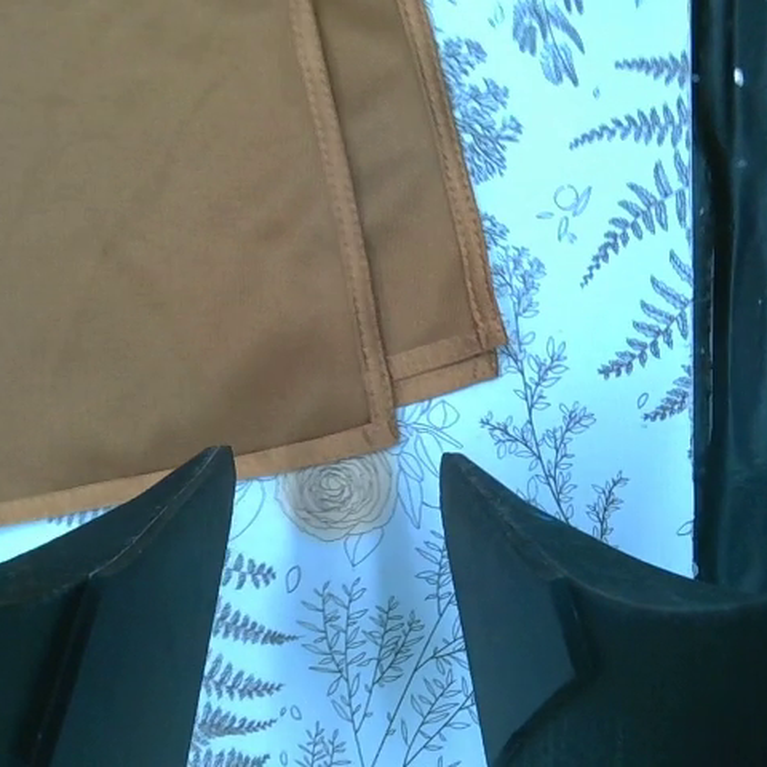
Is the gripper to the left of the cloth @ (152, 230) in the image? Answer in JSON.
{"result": false}
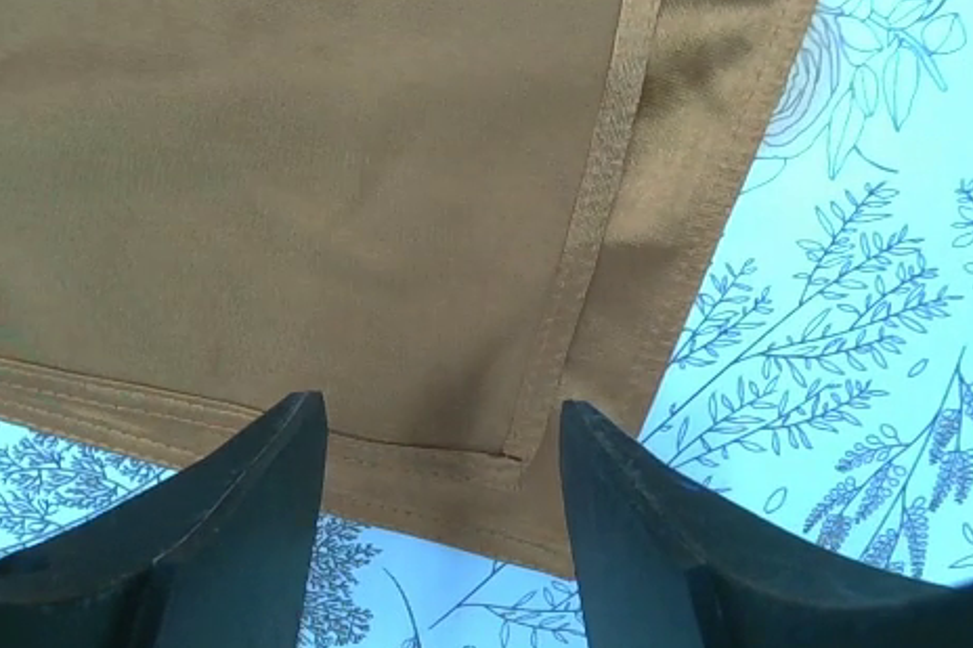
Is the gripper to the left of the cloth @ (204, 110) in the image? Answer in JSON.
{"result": false}
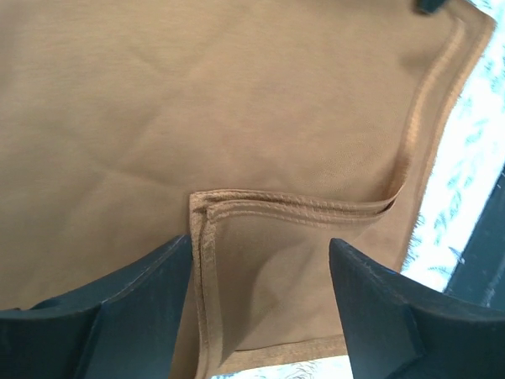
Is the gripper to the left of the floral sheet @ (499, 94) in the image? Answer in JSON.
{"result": true}
